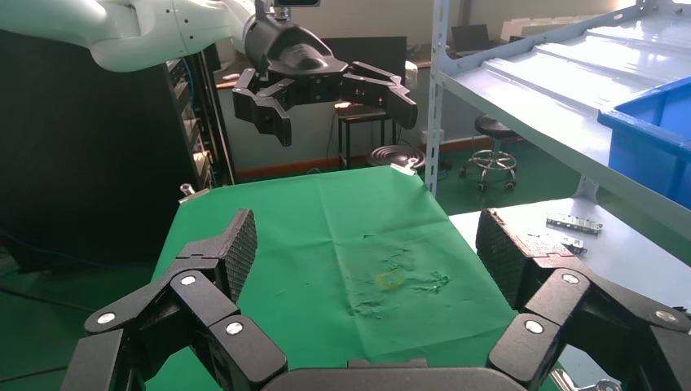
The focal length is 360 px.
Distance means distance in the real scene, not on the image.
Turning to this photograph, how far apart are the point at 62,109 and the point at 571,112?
182.3 centimetres

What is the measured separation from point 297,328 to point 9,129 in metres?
1.724

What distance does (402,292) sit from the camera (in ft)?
1.882

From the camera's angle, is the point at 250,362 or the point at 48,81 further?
the point at 48,81

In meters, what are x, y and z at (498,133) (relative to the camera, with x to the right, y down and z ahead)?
(0.879, -0.387, 2.070)

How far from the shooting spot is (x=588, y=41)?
0.655 metres

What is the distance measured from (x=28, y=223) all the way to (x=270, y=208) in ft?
5.452

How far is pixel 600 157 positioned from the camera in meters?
0.367

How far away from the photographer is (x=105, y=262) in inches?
74.77

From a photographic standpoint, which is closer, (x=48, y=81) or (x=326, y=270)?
(x=326, y=270)

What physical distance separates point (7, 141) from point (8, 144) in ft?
0.048

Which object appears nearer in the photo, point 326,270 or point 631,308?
point 631,308

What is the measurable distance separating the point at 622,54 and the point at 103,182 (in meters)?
1.946

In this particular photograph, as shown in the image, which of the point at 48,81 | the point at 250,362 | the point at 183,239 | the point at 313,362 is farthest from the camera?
the point at 48,81

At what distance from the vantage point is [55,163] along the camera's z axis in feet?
5.203

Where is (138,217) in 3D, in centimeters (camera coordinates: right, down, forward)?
(-106.4, 9.0, 179.2)

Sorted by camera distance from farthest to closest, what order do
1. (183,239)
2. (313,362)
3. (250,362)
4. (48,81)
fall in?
(48,81), (183,239), (313,362), (250,362)

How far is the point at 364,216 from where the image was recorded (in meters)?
0.750

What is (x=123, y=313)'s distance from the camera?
91mm

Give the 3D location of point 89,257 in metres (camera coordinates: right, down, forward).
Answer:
(-1.369, 0.305, 1.864)

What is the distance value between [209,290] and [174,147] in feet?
5.698

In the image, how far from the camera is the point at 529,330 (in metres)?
0.079

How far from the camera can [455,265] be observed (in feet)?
2.028
